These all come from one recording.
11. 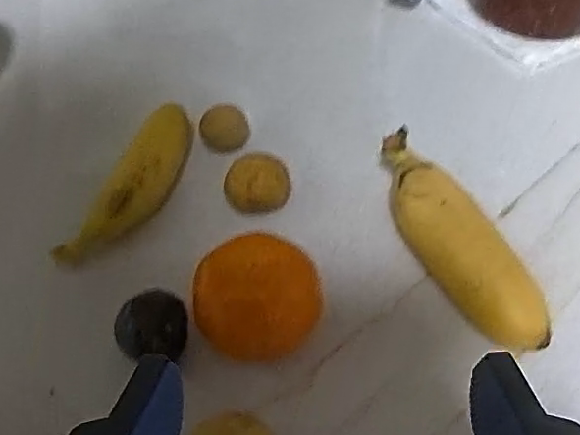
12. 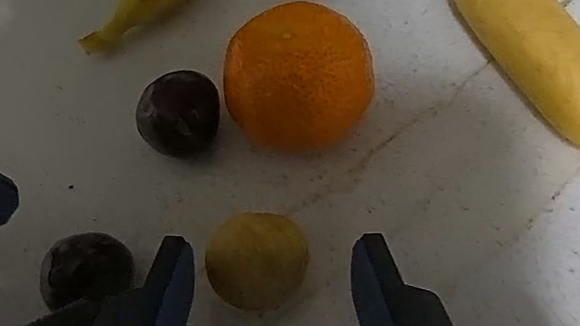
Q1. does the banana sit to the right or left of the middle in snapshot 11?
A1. right

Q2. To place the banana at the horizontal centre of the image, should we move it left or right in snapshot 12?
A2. left

